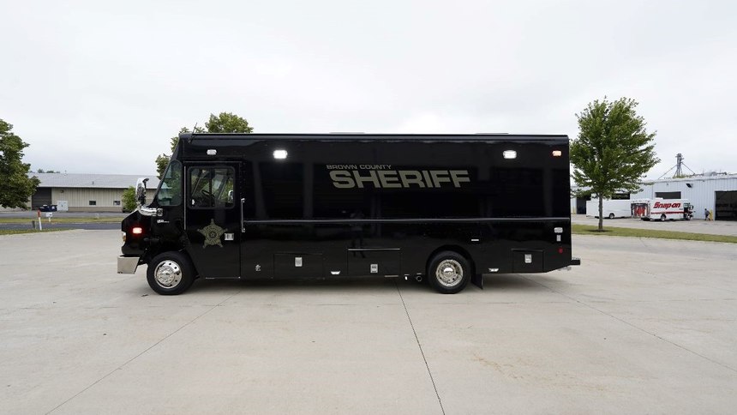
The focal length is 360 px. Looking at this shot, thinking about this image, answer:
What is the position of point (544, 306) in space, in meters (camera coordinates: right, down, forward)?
(3.06, 1.72, 6.33)

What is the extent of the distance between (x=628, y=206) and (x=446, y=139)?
49.6 meters

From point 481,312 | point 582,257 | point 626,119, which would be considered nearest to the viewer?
point 481,312

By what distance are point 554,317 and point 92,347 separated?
6438 millimetres

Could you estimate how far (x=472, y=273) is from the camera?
7.34 metres

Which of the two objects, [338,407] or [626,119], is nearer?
[338,407]

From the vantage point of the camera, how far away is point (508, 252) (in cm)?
705

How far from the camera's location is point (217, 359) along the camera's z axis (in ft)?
13.6

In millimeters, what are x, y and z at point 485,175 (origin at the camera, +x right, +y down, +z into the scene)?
(2241, -616, 6984)

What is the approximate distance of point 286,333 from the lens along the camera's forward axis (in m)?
5.02

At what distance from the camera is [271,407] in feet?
10.4

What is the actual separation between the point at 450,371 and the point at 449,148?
427cm

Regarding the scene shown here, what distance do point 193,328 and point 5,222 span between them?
36531 millimetres

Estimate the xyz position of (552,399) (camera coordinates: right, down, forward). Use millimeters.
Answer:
(1667, 1745, 3307)

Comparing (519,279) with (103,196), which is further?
(103,196)

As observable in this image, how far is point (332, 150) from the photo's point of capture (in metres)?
6.89

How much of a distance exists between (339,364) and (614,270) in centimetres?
921

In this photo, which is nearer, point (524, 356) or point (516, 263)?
point (524, 356)

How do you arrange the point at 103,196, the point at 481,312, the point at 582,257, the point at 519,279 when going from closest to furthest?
the point at 481,312 → the point at 519,279 → the point at 582,257 → the point at 103,196

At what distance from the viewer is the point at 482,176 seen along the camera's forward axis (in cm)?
698

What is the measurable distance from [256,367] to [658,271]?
35.3 feet

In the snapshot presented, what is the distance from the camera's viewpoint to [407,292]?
725 cm

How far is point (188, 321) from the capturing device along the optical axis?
5.50 metres
